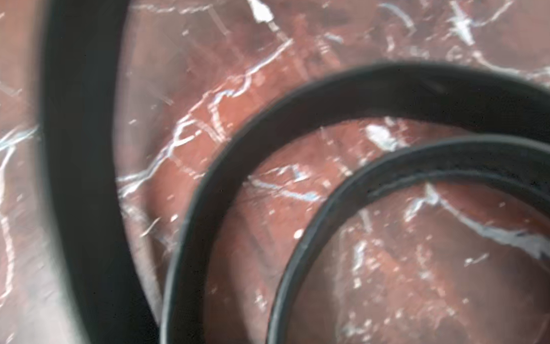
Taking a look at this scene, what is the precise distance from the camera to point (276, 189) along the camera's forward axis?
13.3 centimetres

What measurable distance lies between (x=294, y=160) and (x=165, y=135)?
5.5 cm

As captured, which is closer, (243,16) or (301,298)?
(301,298)

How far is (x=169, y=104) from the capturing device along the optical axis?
14.7 cm

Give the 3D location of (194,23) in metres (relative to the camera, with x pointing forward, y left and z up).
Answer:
(0.157, 0.036, 0.061)

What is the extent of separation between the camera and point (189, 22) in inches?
6.17

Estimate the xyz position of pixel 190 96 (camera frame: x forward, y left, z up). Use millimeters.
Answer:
(147, 36, 29)

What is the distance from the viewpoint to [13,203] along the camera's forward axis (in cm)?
14.0

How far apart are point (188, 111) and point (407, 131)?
0.089 meters

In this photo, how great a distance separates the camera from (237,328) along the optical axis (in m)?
0.120

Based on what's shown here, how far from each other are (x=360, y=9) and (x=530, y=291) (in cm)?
12.0

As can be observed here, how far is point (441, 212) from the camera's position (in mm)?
125

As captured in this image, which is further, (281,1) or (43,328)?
(281,1)

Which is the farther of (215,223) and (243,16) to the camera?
(243,16)

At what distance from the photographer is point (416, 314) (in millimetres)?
117

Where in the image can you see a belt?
[419,84]

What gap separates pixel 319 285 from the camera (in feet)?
0.399

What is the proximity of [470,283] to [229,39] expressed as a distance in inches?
5.15
